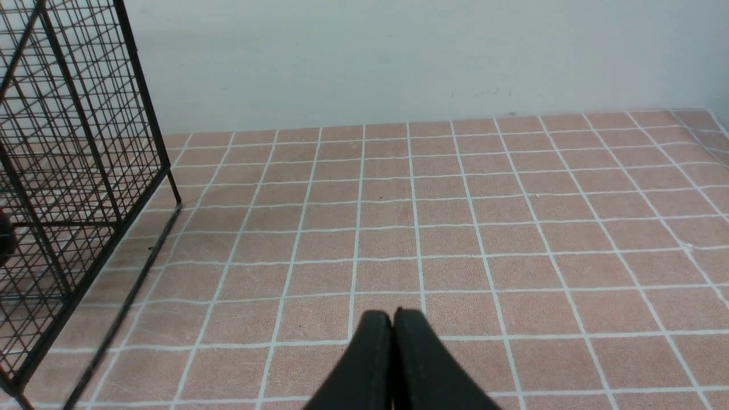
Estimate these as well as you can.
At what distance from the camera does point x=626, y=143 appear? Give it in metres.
About 0.494 m

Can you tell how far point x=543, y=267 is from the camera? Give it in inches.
About 14.1 in

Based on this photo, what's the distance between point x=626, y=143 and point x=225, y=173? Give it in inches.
About 15.1 in

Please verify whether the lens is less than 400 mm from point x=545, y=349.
Yes

